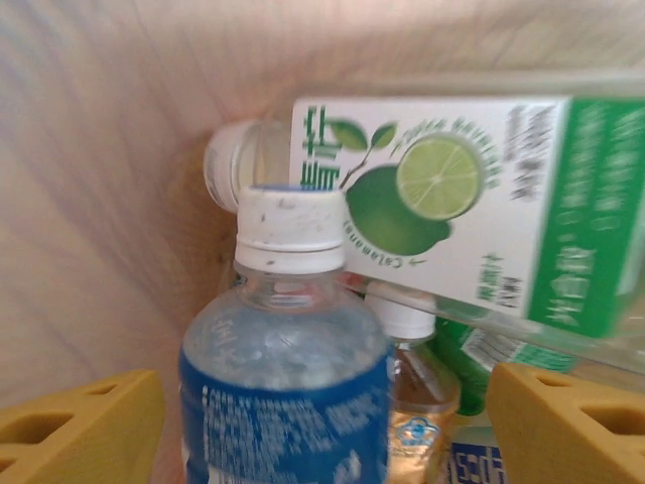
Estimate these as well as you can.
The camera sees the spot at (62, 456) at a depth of 6.0 centimetres.
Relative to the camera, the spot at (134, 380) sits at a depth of 8.3 centimetres.
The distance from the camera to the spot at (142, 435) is 8.4 centimetres.
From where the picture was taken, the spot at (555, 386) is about 7.6 centimetres away.
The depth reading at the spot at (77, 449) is 6.3 centimetres.
